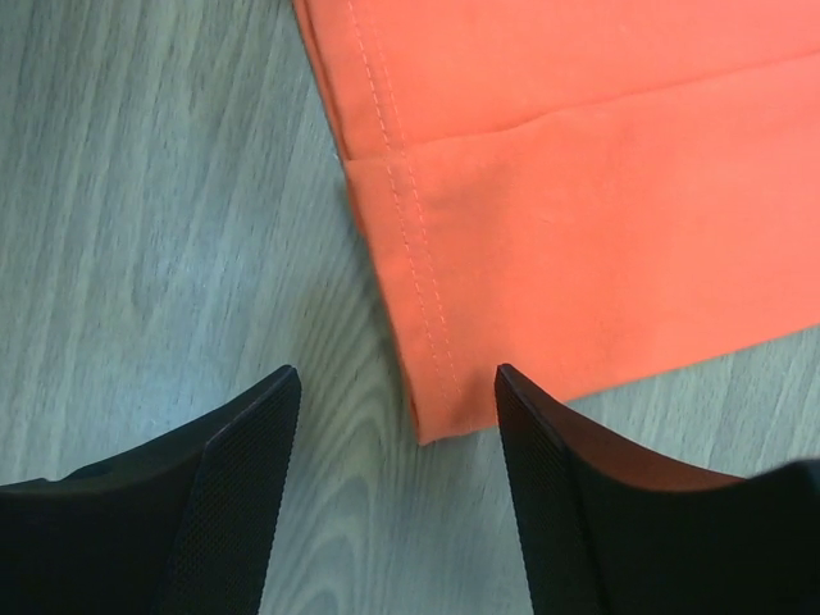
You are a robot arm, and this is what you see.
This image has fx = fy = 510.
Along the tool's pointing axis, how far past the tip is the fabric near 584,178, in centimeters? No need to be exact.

6

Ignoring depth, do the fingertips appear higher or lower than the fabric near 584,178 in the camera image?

lower

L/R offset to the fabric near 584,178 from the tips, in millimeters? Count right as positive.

+61

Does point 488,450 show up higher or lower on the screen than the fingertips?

lower

